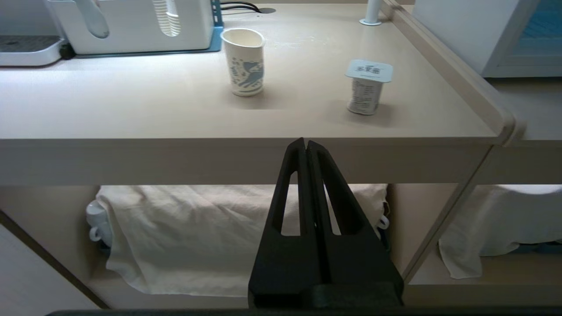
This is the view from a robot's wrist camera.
If the camera photo were rotated 180 degrees, which side of the foil lid would the white paper cup appear on: left or right?

right

Pushing the foil lid in a straight line until it touches the white paper cup: which way does the foil lid travel in the camera's view, left or right?

left

